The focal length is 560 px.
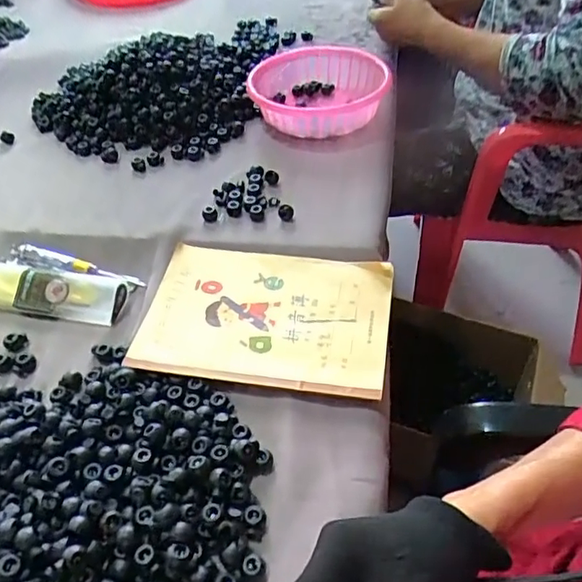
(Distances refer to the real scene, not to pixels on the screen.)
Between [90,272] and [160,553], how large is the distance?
0.30 metres

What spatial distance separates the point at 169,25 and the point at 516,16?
76.8cm

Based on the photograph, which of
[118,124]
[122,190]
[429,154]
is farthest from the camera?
[429,154]

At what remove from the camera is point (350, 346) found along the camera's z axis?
0.46 m

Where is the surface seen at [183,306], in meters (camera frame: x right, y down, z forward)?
(-0.096, 0.014, 0.501)

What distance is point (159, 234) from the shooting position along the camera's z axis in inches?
22.38

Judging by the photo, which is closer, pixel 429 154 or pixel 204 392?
pixel 204 392

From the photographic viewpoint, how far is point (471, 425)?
45.7cm

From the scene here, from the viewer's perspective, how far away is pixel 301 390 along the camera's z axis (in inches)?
17.18

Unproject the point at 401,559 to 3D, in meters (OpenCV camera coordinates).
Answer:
(0.057, 0.137, 0.286)

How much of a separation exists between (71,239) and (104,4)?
0.83 meters

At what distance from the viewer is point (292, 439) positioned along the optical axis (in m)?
0.41

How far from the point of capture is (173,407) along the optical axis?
416 millimetres

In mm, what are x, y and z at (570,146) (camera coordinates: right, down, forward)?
(384, -198, 767)

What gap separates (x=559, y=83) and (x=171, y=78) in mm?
473

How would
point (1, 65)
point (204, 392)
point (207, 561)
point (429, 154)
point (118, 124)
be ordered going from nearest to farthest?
point (207, 561) → point (204, 392) → point (118, 124) → point (429, 154) → point (1, 65)

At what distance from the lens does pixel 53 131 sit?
0.71 m

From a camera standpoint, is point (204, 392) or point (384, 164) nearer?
point (204, 392)

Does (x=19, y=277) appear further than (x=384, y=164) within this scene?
No

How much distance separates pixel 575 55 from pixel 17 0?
1.37m

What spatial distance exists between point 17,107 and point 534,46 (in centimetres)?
69.3

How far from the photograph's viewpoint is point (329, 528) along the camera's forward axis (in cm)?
32.1

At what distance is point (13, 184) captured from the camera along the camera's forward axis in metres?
0.63
